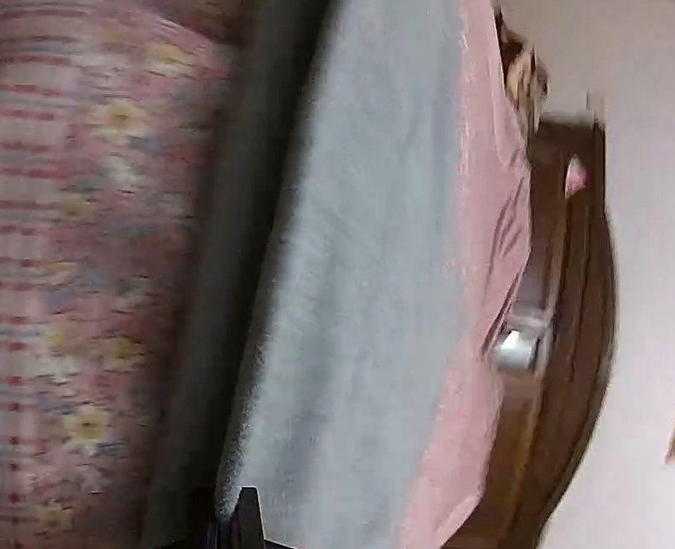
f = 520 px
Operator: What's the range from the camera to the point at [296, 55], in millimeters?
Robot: About 157 millimeters.
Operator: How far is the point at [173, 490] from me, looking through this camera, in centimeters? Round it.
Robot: About 12 centimeters.
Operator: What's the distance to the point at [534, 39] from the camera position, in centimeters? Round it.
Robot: About 271 centimeters.
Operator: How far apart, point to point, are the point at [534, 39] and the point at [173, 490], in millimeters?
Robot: About 3224 millimeters.
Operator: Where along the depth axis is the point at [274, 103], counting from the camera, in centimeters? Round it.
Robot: About 15 centimeters.
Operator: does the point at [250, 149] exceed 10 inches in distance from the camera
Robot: No.
